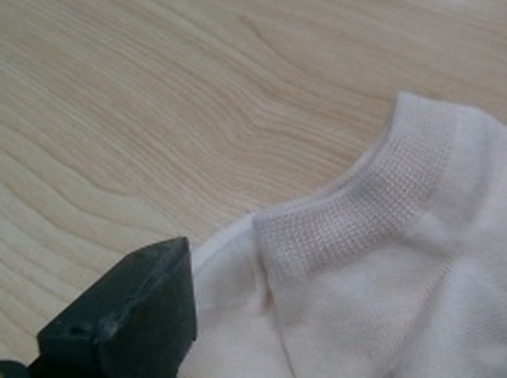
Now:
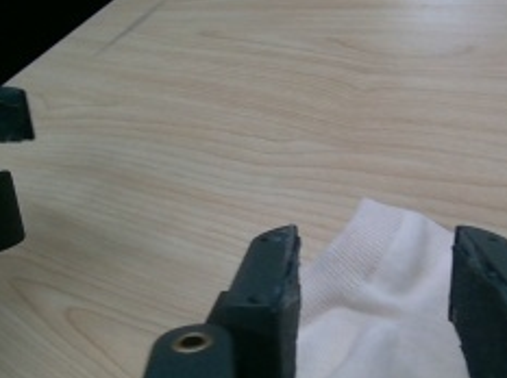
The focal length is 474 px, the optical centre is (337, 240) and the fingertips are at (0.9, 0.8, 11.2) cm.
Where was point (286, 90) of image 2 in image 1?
[149, 92]
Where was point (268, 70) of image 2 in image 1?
[138, 48]
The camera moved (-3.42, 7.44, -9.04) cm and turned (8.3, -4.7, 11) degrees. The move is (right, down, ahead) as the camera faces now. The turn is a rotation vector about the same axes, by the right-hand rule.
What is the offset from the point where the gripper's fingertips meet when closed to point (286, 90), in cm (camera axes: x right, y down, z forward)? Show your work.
Same point in image 1: (149, 92)
Lens distortion: small
Without the rotation = (149, 92) rotated by (-8.3, 4.7, -11) degrees = (180, 200)
Shift in y = 200 - 90 = 110 px
Pixels from centre = 200 - 240 = -40 px
Depth = (focal length * move down - pixels from centre * move ahead) / shift = (474 * 7.44 - (-40) * (-9.04)) / 110 = (3526.56 - 361.6) / 110 = 3164.96 / 110 = 28.8 cm
Right of the camera = (x - centre x) * depth / focal length = (286 - 337) * 28.8 / 474 = -3.1 cm
Down from the camera = (y - centre y) * depth / focal length = (90 - 240) * 28.8 / 474 = -9.1 cm
Offset = (right, down, depth) - fingertips = (-3.1, -9.1, 28.8) - (0.9, 0.8, 11.2) = (-4.0, -9.9, 17.6) cm
Is that point where the fingertips would close? no
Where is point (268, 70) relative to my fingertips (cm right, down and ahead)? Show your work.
Same point in image 1: (138, 48)
Lens distortion: small
Without the rotation = (138, 48) rotated by (-8.3, 4.7, -11) degrees = (165, 163)
Shift in x = 165 - 268 = -103 px
Pixels from centre = 165 - 337 = -172 px
Depth = (focal length * move right - pixels from centre * move ahead) / shift = (474 * (-3.42) - (-172) * (-9.04)) / (-103) = (-1621.08 - 1554.88) / (-103) = -3175.96 / (-103) = 30.8 cm
Right of the camera = (x - centre x) * depth / focal length = (268 - 337) * 30.8 / 474 = -4.5 cm
Down from the camera = (y - centre y) * depth / focal length = (70 - 240) * 30.8 / 474 = -11.0 cm
Offset = (right, down, depth) - fingertips = (-4.5, -11.0, 30.8) - (0.9, 0.8, 11.2) = (-5.4, -11.8, 19.6) cm
Is that point where the fingertips would close? no
